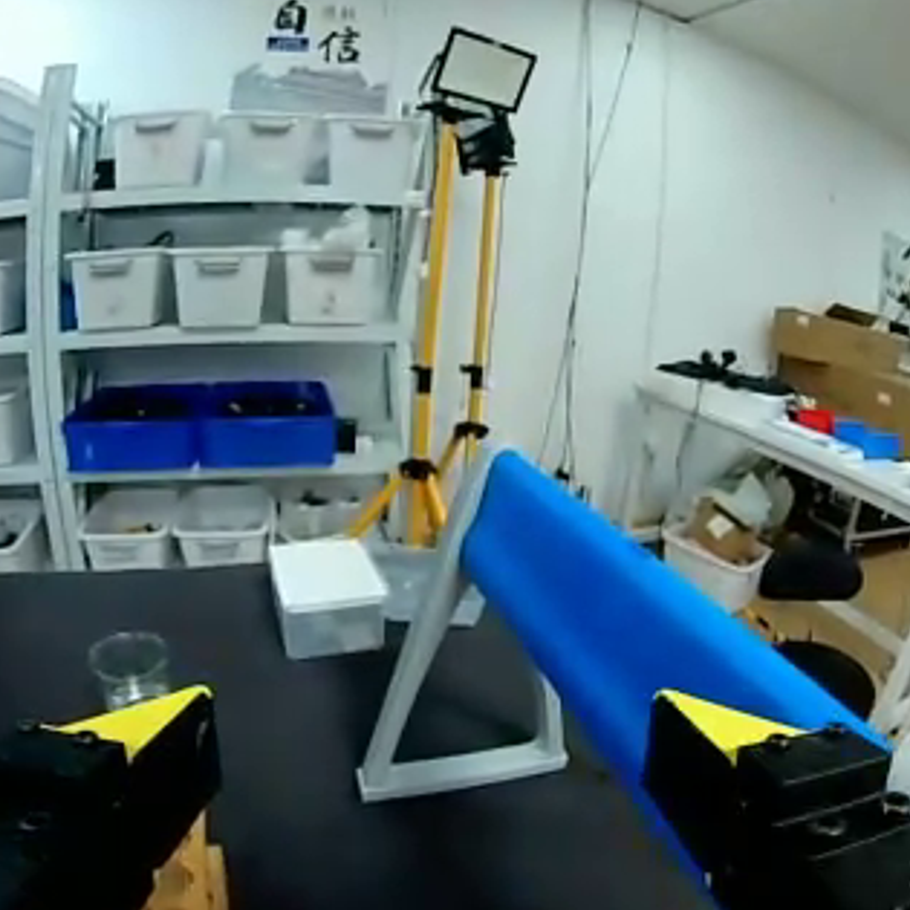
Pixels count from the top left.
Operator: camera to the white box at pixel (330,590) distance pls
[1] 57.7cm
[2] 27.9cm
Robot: [1]
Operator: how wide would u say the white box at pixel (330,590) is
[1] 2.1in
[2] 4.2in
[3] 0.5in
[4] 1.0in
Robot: [2]
